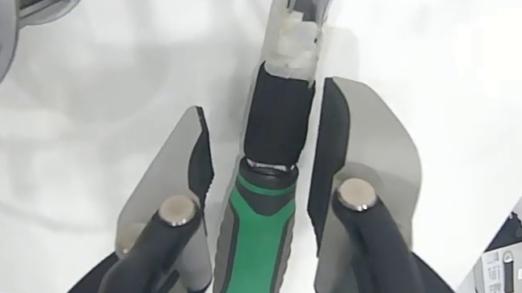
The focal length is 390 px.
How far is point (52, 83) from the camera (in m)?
0.135
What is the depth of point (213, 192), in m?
0.162
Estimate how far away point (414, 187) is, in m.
0.093
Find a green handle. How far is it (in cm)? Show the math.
Location: (255, 233)
Edges: (219, 239), (288, 250)
Size in the image = √((288 - 219)² + (250 - 239)²) = 70 px
Real size ≈ 2.7 cm
Depth = focal length · real size / size in the image = 390 · 2.7 / 70 = 15.0 cm
